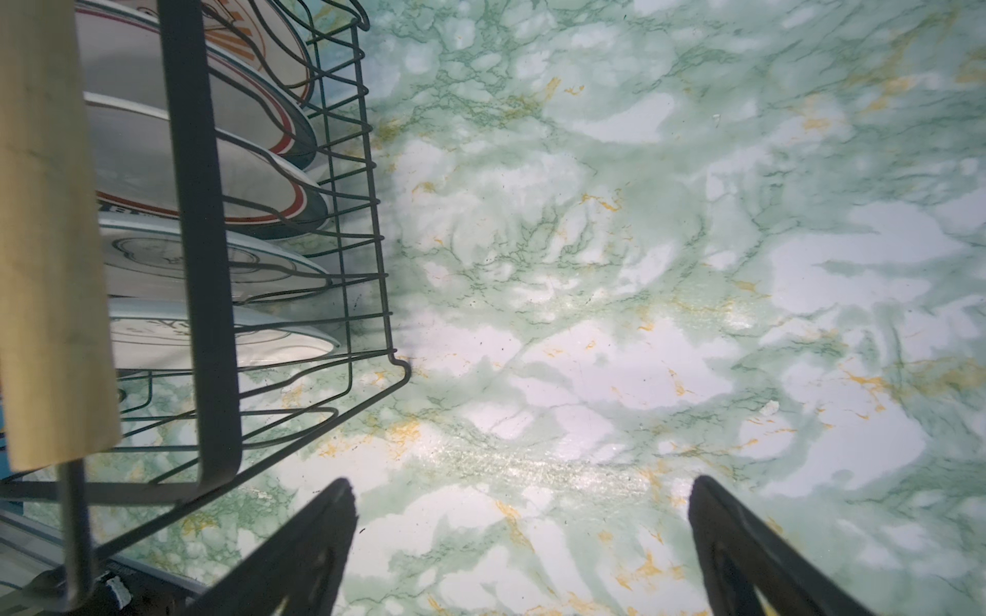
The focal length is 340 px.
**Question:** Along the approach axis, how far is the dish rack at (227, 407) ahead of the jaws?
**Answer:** About 42 millimetres

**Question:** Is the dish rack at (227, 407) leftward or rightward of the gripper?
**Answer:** Left

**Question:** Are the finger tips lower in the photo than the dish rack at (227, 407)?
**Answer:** Yes

